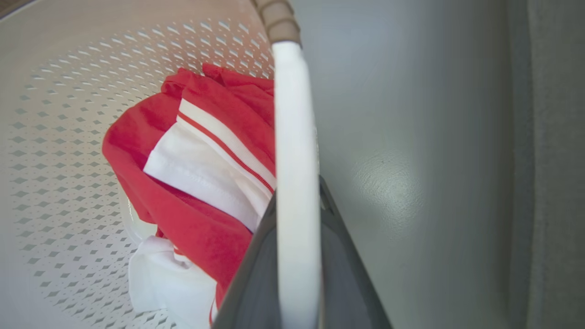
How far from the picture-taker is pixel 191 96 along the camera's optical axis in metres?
0.17

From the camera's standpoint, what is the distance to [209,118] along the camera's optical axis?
169 millimetres

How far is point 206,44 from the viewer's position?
0.18 m

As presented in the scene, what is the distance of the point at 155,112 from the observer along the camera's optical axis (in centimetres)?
20.0

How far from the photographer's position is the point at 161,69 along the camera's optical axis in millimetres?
209

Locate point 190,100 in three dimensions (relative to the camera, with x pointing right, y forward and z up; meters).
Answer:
(-0.080, 0.173, 0.049)

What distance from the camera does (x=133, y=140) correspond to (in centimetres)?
18.0

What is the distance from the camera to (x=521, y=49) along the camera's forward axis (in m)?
0.14

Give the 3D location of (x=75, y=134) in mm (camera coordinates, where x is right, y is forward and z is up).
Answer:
(-208, 206, 29)

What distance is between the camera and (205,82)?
187mm

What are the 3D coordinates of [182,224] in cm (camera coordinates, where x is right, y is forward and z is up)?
(-7.1, 14.4, -3.9)

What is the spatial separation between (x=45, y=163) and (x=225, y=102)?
0.607ft

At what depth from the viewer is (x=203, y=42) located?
0.18 m
